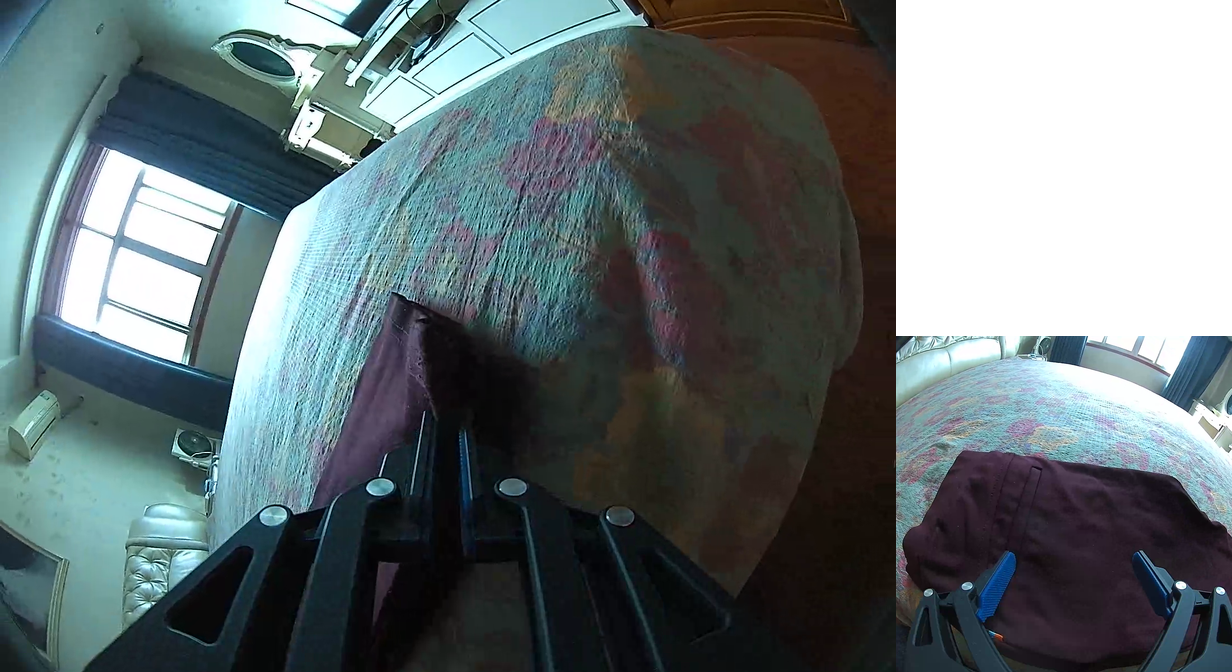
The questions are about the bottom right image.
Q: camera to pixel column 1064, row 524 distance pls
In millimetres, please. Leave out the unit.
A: 128
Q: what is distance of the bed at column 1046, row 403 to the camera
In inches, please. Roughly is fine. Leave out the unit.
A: 12
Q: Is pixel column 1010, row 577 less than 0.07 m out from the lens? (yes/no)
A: no
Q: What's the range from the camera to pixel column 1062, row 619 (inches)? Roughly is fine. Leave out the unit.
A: 3
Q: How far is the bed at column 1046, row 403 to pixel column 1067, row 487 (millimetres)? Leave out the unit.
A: 264
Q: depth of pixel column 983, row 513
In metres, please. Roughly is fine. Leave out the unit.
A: 0.12
